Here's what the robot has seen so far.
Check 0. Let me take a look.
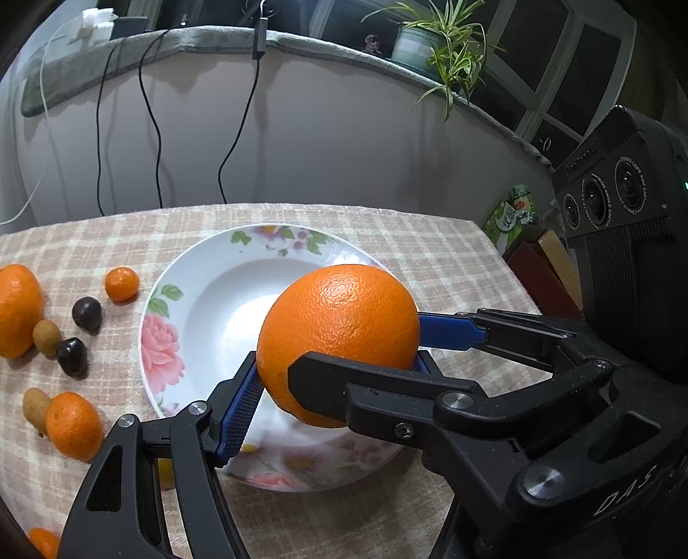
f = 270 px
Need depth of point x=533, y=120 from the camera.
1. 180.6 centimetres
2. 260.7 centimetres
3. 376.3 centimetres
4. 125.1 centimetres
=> 4. 125.1 centimetres
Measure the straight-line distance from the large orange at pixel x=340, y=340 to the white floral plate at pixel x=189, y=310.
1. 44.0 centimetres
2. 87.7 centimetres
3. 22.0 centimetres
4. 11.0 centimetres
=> 4. 11.0 centimetres
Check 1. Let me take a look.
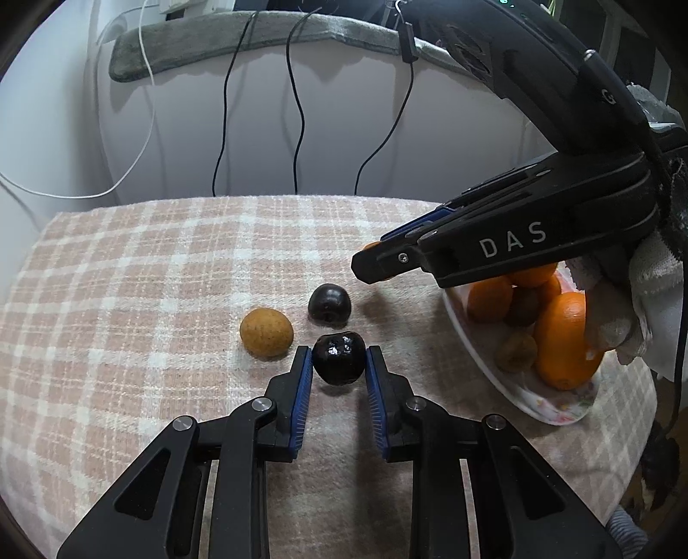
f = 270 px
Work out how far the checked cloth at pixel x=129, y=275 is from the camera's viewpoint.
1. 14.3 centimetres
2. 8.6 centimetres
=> 1. 14.3 centimetres
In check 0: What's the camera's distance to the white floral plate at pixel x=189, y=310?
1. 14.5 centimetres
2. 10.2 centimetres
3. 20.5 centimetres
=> 1. 14.5 centimetres
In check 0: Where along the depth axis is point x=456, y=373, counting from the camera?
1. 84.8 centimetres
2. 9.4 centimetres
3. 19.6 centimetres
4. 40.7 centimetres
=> 3. 19.6 centimetres
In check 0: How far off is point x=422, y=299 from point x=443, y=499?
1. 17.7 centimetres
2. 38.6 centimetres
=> 1. 17.7 centimetres
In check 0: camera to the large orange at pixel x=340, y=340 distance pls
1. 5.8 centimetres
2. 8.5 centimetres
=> 2. 8.5 centimetres
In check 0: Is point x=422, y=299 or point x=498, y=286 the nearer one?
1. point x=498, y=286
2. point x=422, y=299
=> 2. point x=422, y=299
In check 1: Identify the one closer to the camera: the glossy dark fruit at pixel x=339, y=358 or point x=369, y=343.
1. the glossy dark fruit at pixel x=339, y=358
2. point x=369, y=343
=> 1. the glossy dark fruit at pixel x=339, y=358
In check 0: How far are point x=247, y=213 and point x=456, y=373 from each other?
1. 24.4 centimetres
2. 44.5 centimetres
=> 1. 24.4 centimetres
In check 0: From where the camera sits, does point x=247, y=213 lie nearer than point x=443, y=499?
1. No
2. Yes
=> 1. No
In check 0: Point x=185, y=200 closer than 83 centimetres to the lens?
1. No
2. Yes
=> 2. Yes
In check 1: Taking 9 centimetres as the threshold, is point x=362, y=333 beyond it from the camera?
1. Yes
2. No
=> 1. Yes
